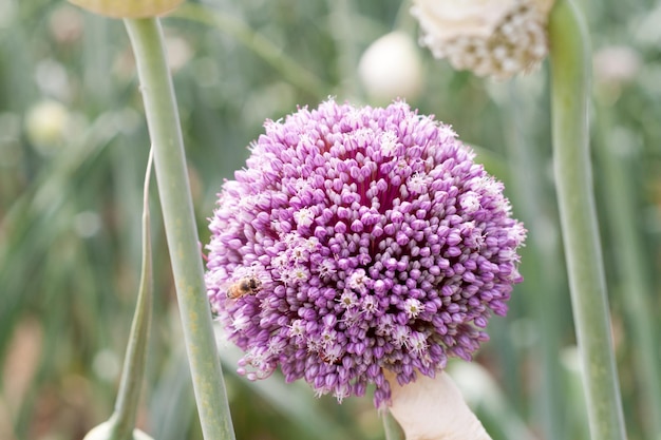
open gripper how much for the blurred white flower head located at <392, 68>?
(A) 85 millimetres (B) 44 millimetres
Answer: B
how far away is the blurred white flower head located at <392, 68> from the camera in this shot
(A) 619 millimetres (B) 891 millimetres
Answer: B
